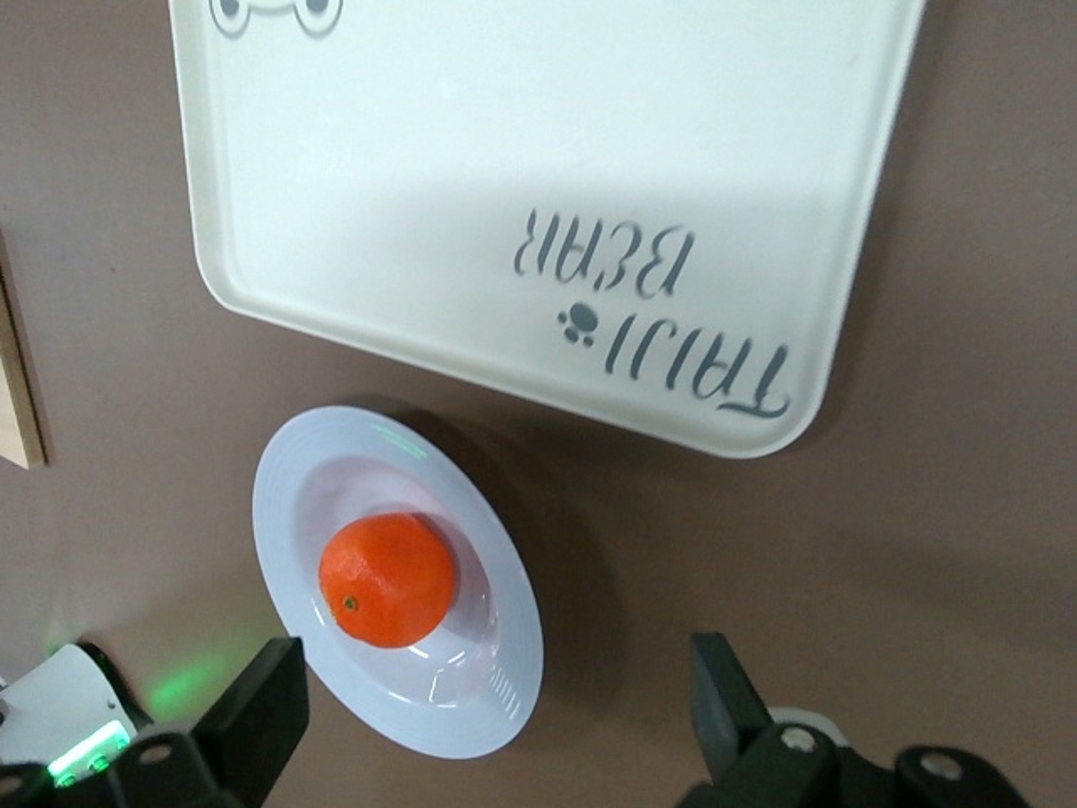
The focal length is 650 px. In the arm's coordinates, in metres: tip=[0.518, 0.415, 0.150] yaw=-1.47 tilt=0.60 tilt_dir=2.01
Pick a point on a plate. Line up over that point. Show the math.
Plate: at (505, 674)
Spot straight below the gripper: (699, 455)
Gap right in the image ~ -0.087 m
Gap up in the image ~ -0.133 m
Image right, in the arm's axes = (cos(yaw), sin(yaw)) = (cos(-1.47), sin(-1.47)) = (0.101, -0.995)
Image up, in the arm's axes = (-sin(yaw), cos(yaw)) = (0.995, 0.101)
Move = gap right * image right + gap up * image up = -0.087 * (0.101, -0.995) + (-0.133) * (0.995, 0.101) = (-0.141, 0.073) m
New position = tip + move = (0.518, 0.415) + (-0.141, 0.073) = (0.377, 0.488) m
Length of the move = sqrt((-0.141)**2 + 0.073**2) = 0.159 m
Lined up already (within 0.02 m)? 0.159 >= 0.02, so no
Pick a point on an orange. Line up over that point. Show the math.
Orange: at (387, 578)
Spot straight below the gripper: (699, 455)
Gap right in the image ~ -0.144 m
Gap up in the image ~ -0.080 m
Image right, in the arm's axes = (cos(yaw), sin(yaw)) = (cos(-1.47), sin(-1.47)) = (0.101, -0.995)
Image up, in the arm's axes = (-sin(yaw), cos(yaw)) = (0.995, 0.101)
Move = gap right * image right + gap up * image up = -0.144 * (0.101, -0.995) + (-0.080) * (0.995, 0.101) = (-0.094, 0.135) m
New position = tip + move = (0.518, 0.415) + (-0.094, 0.135) = (0.424, 0.550) m
Length of the move = sqrt((-0.094)**2 + 0.135**2) = 0.165 m
Lined up already (within 0.02 m)? 0.165 >= 0.02, so no
